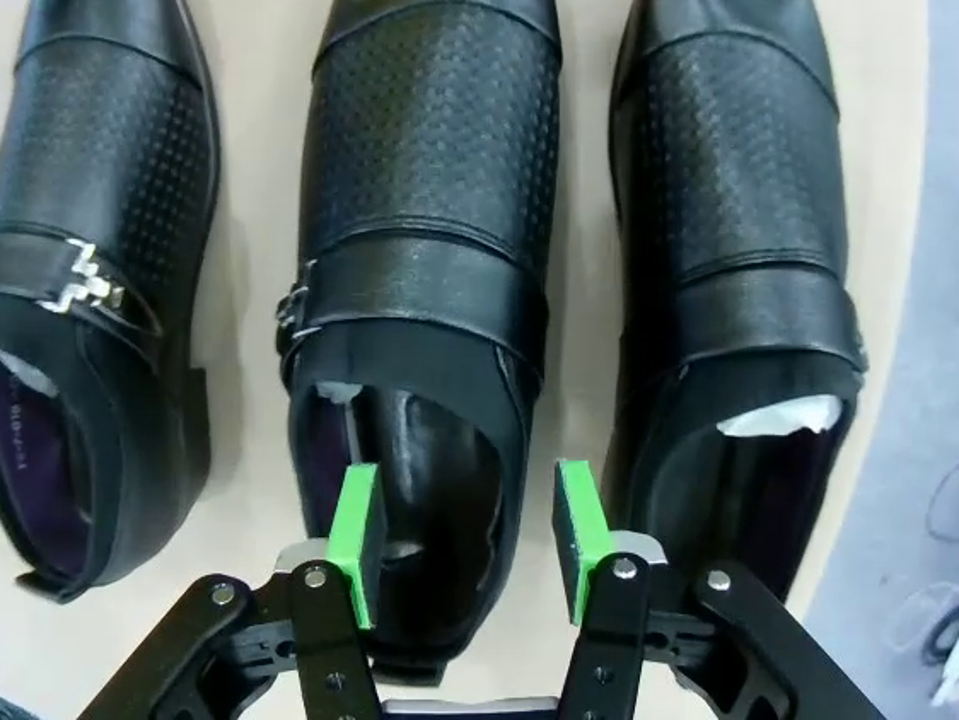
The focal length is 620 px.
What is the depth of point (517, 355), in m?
0.154
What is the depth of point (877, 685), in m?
1.378
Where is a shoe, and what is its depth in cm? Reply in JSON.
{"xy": [427, 157], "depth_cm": 15.8}
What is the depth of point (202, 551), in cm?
28.1
